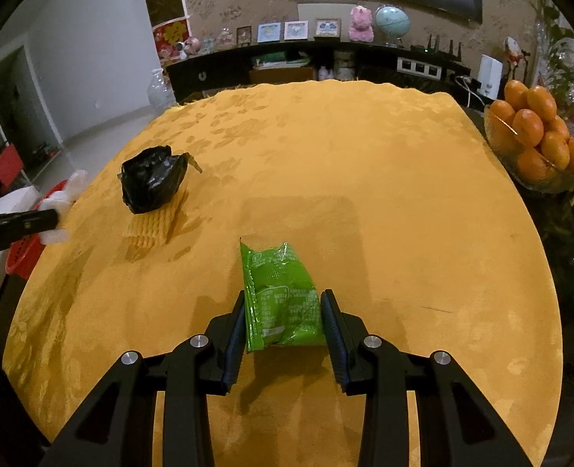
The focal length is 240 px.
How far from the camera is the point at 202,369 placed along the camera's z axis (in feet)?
0.205

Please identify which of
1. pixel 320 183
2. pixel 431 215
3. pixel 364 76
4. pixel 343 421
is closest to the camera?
pixel 343 421

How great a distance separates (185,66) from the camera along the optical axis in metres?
1.026

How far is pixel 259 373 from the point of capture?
112mm

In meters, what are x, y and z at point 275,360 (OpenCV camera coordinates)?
(-0.006, 0.069, 0.116)

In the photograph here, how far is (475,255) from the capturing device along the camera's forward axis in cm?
14.2

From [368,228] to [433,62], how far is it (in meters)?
1.214

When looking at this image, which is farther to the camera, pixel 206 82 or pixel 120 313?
pixel 206 82

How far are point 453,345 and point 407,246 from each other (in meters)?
0.078

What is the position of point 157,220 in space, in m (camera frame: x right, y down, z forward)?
(-0.107, -0.011, 0.174)

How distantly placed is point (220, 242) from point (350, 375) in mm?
138

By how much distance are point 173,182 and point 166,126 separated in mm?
274

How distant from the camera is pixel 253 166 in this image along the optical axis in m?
0.235

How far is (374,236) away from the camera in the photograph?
165 millimetres

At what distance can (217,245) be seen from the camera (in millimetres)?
172

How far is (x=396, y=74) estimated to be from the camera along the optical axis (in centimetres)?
86.1

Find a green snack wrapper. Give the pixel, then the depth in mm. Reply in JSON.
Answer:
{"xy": [281, 295], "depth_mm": 102}

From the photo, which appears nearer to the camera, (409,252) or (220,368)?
(220,368)
